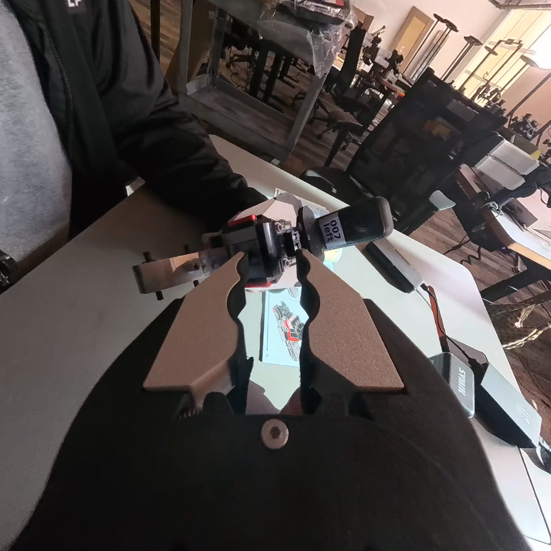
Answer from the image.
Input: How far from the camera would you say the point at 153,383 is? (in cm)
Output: Around 6 cm.
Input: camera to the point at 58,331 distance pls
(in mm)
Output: The point at 58,331 sits about 224 mm away.
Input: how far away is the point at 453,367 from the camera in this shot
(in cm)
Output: Depth: 31 cm.
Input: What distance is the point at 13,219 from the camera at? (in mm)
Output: Somewhere near 226 mm.
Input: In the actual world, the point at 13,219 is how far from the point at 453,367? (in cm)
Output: That's roughly 53 cm.
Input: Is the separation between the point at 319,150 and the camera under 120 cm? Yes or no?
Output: no
